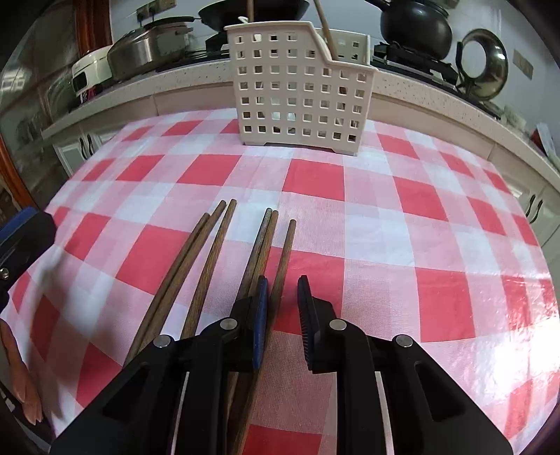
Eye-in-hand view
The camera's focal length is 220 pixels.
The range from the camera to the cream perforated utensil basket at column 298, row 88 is 0.181 meters.
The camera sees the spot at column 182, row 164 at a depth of 0.227 meters.
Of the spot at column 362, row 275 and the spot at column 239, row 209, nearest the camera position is the spot at column 362, row 275.
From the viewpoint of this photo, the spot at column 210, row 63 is 0.268 meters away.
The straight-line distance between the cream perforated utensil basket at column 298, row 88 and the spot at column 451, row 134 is 0.315 meters.
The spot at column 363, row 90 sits 0.170 meters from the camera.
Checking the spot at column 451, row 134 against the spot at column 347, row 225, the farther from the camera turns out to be the spot at column 451, row 134.
